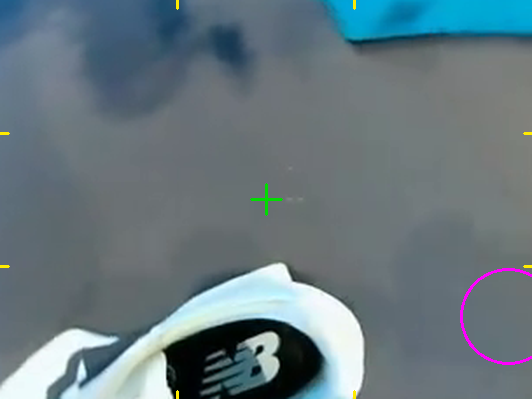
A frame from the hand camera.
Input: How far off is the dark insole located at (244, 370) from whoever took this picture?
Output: Around 19.3 centimeters.
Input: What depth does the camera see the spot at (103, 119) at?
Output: The camera is 26.3 centimeters from the spot at (103, 119).
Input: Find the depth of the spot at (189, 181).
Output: Approximately 25.8 centimeters.
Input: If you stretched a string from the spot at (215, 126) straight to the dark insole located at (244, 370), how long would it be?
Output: Roughly 16.9 centimeters in a straight line.
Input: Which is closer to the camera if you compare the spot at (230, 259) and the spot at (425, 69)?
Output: Closer: the spot at (230, 259)
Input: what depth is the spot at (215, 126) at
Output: Approximately 26.9 centimeters.
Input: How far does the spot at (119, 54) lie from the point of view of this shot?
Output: That's 27.7 centimeters.
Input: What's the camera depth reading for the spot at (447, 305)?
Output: The camera is 25.5 centimeters from the spot at (447, 305).
